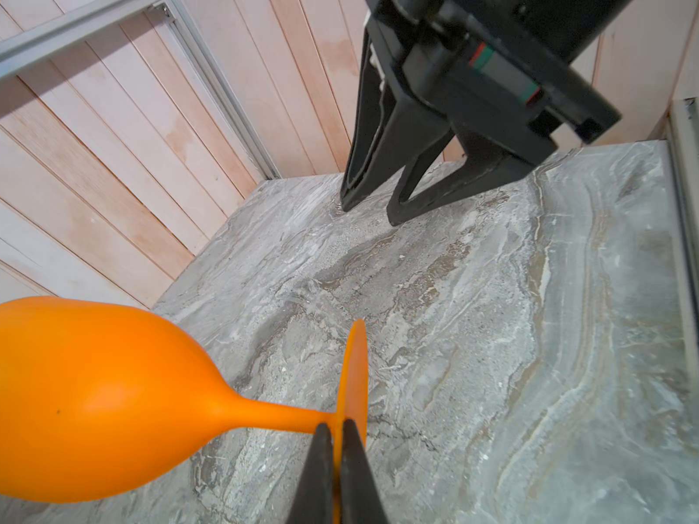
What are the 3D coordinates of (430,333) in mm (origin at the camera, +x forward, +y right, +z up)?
(302, 81, -68)

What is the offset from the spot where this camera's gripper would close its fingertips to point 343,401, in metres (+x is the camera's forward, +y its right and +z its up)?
(0.003, 0.002, 0.009)

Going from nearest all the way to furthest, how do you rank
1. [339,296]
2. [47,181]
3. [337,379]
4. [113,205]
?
[337,379]
[339,296]
[47,181]
[113,205]

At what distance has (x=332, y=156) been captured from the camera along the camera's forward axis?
656 millimetres

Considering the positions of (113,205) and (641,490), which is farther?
(113,205)

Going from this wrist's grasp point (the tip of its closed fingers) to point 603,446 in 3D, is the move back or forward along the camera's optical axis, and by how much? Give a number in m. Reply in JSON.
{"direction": "forward", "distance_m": 0.110}

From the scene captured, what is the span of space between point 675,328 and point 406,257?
0.234 meters

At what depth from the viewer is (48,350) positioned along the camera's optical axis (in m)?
0.089

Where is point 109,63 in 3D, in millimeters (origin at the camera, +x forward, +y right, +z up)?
(493, -415, 321)

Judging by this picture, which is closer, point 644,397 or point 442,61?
point 442,61

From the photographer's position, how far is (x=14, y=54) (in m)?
0.389

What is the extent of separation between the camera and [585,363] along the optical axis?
0.239 metres

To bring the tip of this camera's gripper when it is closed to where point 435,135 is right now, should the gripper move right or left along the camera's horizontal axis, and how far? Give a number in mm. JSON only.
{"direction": "right", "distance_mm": 37}

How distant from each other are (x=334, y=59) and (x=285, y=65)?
0.105 meters

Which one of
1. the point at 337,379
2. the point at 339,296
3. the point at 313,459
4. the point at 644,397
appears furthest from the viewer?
the point at 339,296

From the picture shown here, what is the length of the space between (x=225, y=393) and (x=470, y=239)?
325mm

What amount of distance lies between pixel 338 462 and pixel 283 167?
0.738m

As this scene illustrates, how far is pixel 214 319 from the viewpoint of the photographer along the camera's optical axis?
0.444 metres

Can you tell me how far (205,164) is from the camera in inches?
25.28

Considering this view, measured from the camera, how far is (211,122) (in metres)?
0.644

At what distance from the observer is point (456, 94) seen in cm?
10.0

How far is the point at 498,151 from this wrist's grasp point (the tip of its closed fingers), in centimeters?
12.4

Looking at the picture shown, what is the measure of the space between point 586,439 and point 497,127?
0.715 feet

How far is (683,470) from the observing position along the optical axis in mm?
185

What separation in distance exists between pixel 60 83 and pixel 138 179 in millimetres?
161

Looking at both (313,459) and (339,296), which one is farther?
(339,296)

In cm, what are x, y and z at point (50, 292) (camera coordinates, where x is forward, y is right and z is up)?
(45.2, -48.5, -4.6)
